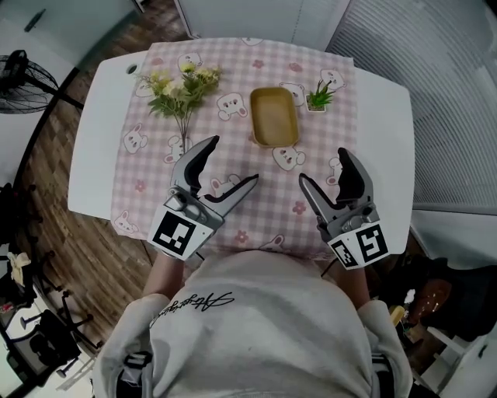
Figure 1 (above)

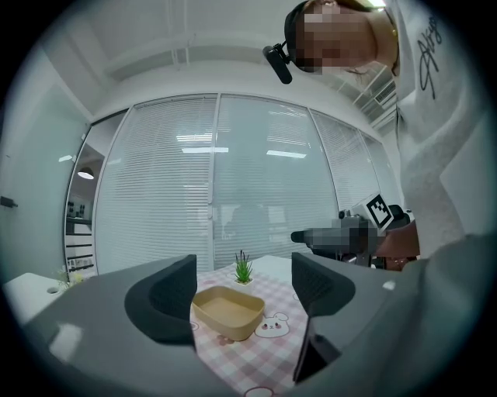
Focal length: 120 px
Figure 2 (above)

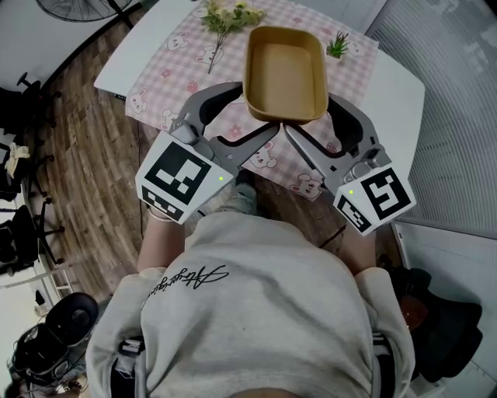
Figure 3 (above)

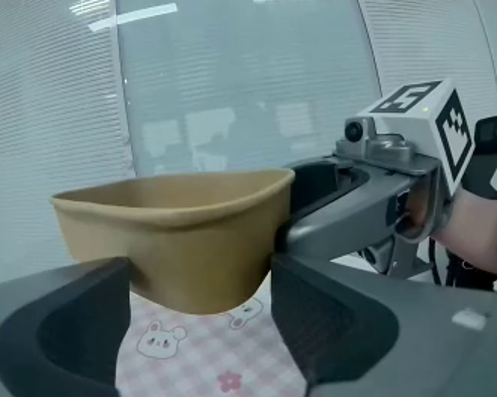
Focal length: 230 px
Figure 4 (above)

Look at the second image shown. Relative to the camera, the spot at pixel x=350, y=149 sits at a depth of 48.2 inches.
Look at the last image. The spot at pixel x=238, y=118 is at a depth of 32.9 inches.
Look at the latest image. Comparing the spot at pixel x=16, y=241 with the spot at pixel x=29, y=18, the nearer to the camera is the spot at pixel x=29, y=18.
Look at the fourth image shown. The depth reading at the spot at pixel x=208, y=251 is 3.2 inches.
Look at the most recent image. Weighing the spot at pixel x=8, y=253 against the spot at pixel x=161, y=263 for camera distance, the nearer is the spot at pixel x=161, y=263.
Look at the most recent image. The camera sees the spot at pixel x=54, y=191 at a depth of 31.5 inches.
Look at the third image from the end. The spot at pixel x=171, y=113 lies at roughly 36.1 inches from the camera.
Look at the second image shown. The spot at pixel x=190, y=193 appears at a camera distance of 30.5 inches.
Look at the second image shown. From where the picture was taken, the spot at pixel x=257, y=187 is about 33.7 inches away.
